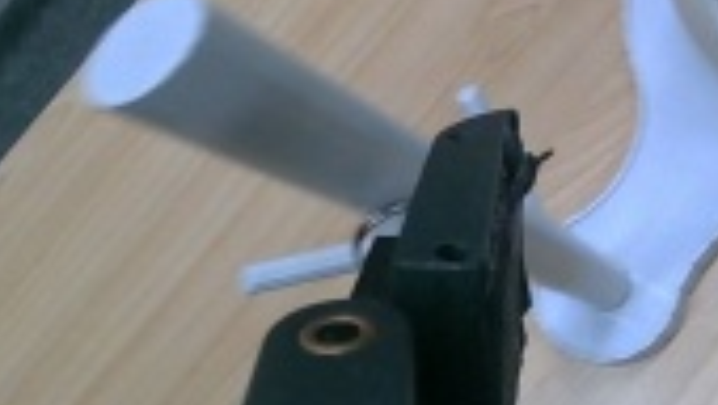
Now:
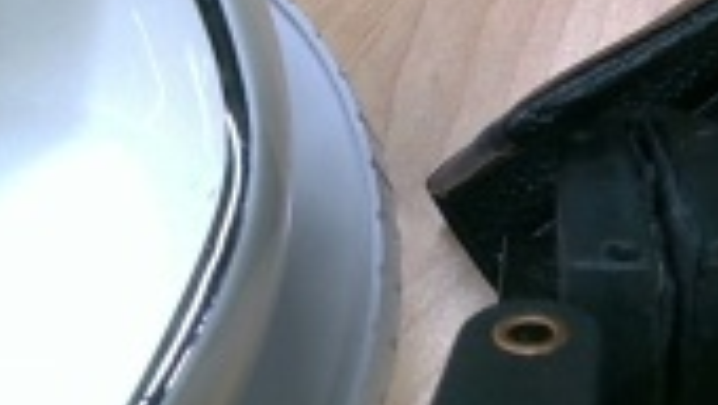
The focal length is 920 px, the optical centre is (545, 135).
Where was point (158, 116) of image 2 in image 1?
out of view
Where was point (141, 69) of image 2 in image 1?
out of view
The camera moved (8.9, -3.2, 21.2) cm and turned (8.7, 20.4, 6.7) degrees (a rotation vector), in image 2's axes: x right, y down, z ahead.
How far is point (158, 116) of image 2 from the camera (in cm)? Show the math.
Same point in image 1: out of view, so can't triangulate
Estimated depth ≈ 15.9 cm
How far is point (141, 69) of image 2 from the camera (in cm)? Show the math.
Same point in image 1: out of view, so can't triangulate
Estimated depth ≈ 15.9 cm
